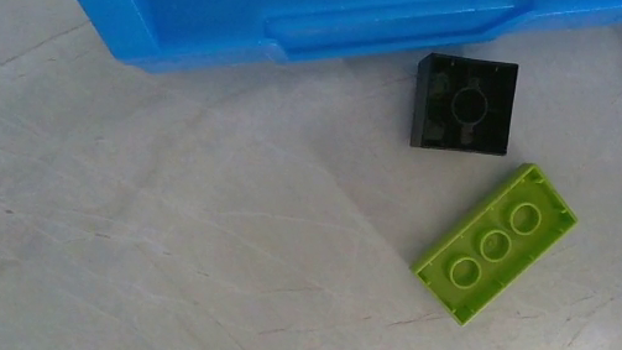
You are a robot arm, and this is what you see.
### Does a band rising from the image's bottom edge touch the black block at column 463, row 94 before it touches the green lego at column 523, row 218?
no

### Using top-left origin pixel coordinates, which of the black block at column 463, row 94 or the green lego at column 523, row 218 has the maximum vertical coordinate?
the green lego

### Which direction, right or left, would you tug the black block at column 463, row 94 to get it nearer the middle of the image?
left

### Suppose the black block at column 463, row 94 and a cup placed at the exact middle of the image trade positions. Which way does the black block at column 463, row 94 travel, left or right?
left

